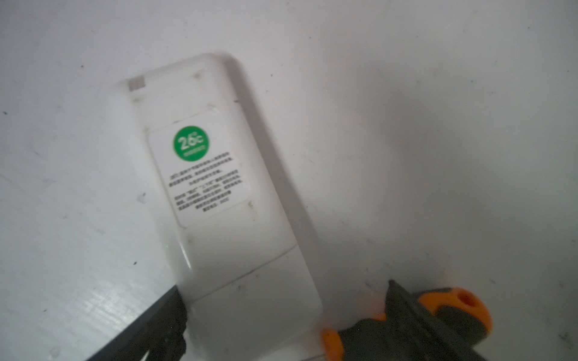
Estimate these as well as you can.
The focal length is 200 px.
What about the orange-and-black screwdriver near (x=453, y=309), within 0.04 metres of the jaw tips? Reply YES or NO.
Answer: NO
